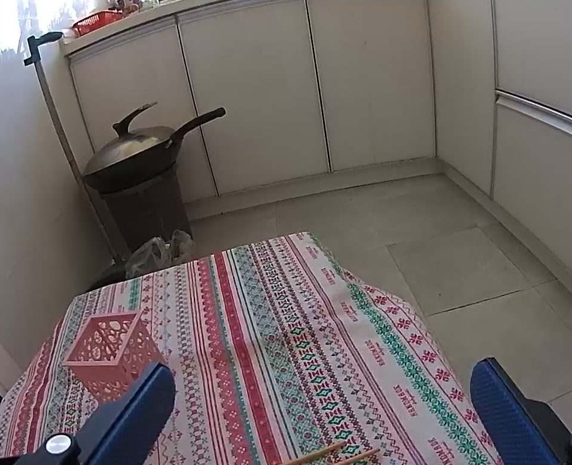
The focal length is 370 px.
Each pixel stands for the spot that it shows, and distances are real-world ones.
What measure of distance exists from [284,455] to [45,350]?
0.45 metres

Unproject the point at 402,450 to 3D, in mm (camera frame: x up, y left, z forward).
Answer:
(-191, -100, 270)

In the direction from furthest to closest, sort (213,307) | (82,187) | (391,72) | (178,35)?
1. (391,72)
2. (178,35)
3. (82,187)
4. (213,307)

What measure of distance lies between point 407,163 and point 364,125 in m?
0.23

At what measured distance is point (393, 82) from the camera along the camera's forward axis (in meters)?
1.15

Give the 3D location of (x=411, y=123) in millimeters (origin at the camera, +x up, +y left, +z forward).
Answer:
(396, -437, 1224)

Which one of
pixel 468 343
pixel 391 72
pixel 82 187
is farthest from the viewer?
pixel 391 72

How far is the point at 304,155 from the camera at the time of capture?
1.27 meters

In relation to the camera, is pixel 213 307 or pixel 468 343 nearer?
pixel 213 307

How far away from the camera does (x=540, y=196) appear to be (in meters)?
0.71

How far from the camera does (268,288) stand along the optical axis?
502 millimetres

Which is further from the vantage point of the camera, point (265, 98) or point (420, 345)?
point (265, 98)

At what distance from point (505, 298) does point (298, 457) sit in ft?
2.21

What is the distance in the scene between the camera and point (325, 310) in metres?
0.44

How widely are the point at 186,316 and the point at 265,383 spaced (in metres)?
0.17

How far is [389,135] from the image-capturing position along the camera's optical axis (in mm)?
1246

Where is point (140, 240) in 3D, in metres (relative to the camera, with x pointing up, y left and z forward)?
(-0.017, 0.442, 1.062)

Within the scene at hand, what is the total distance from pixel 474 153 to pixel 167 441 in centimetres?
107.2

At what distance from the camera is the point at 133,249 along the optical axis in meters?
1.10

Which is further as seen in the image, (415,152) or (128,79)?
(415,152)

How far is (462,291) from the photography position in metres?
0.79

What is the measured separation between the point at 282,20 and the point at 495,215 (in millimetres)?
893

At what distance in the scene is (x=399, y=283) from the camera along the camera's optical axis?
86.0 centimetres
